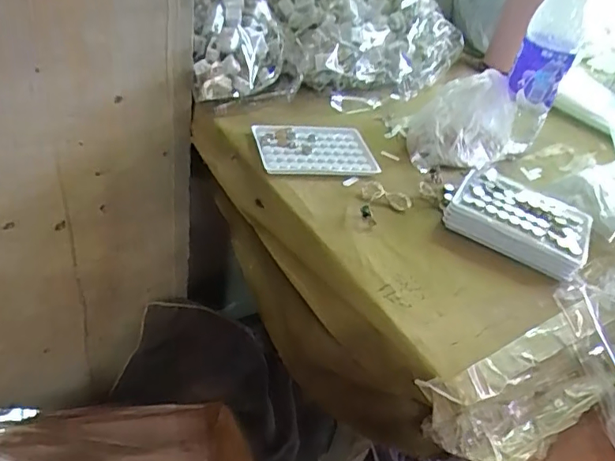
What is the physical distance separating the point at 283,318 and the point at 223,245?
61.5 centimetres

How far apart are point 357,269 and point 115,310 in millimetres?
454

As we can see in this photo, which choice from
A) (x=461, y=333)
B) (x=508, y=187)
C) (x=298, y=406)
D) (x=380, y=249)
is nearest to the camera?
(x=461, y=333)

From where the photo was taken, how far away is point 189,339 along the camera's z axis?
81.5 centimetres

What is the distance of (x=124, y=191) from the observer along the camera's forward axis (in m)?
0.67

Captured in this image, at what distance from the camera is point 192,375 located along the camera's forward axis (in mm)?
819

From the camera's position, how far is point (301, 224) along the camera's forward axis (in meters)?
0.51

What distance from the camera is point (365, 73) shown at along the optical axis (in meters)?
0.73

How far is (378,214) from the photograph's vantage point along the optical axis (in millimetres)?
528

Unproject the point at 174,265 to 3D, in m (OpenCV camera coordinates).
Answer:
(-0.196, 0.052, 0.792)

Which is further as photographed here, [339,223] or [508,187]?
[508,187]

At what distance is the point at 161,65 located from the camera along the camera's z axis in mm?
584

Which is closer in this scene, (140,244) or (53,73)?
(53,73)

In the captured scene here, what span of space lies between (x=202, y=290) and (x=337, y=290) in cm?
89.5

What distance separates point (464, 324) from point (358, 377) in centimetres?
10.4

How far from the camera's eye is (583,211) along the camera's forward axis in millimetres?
551

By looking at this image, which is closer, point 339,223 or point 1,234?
point 339,223

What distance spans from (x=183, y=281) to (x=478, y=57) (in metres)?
0.65

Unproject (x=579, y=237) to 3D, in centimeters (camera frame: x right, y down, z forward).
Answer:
(26.6, 0.7, 52.3)

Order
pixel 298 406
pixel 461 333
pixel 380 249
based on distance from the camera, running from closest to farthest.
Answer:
pixel 461 333, pixel 380 249, pixel 298 406

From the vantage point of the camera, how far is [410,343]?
0.41 metres

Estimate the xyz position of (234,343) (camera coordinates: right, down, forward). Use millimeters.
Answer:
(-113, 174, 824)

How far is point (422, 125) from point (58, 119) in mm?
417
